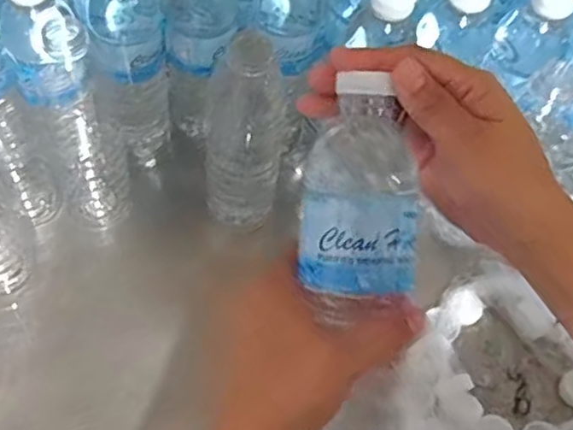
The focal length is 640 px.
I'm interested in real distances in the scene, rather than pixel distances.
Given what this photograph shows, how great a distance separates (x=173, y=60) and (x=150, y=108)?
0.104 meters

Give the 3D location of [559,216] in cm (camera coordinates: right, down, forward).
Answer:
(13.5, 0.1, 33.2)

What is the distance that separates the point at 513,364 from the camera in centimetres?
55.8

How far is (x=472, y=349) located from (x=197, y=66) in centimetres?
33.3

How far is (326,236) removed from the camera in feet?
1.078

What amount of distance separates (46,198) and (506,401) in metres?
0.435

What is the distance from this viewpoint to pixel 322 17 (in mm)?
550

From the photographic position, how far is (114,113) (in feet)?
1.970

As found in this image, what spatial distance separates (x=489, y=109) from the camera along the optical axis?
1.073 ft

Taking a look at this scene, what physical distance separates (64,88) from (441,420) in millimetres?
398

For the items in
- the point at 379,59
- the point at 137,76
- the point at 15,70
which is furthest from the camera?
the point at 137,76

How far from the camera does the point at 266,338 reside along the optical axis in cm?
34.1

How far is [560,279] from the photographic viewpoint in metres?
0.342

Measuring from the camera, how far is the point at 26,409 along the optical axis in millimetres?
529

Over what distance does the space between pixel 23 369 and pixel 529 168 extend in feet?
1.417

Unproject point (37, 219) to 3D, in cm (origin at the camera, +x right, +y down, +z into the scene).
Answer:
(-23.6, 0.4, 59.2)

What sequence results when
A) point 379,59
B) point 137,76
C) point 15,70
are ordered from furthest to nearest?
point 137,76 → point 15,70 → point 379,59

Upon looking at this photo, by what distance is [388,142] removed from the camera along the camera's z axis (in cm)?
34.2

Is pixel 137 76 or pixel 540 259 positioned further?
pixel 137 76

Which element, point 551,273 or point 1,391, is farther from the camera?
point 1,391

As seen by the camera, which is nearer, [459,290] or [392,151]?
[392,151]

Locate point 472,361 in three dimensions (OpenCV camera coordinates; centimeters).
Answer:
(15.3, 12.1, 55.0)

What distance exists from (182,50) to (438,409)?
0.356 meters
